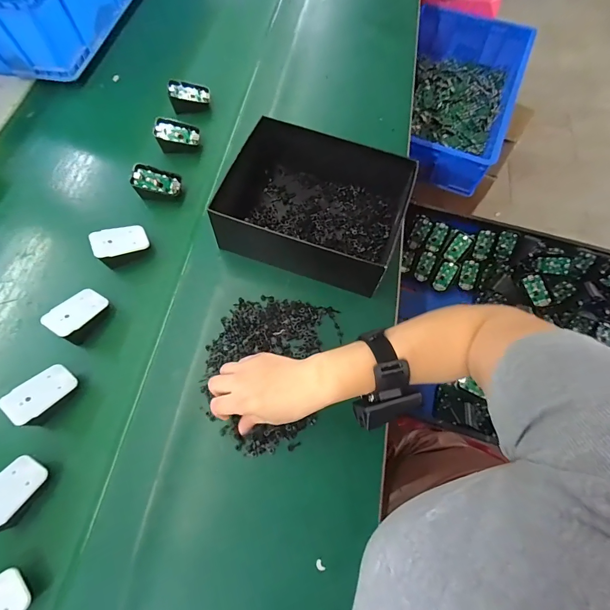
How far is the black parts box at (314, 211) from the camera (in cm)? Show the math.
Opposite edges: (222, 179), (399, 235)
Physical span ≈ 26.6 cm
Apparent span = √((399 - 222)² + (235 - 179)²) = 186 px
Focal length ≈ 360 px
Distance from the camera = focal length × physical span / apparent span = 360 × 26.6 / 186 = 51.5 cm
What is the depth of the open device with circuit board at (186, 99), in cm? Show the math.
Opposite edges: (168, 96), (210, 96)
Physical span ≈ 7.5 cm
Apparent span = 210 - 168 = 42 px
Distance from the camera = focal length × physical span / apparent span = 360 × 7.5 / 42 = 64.3 cm
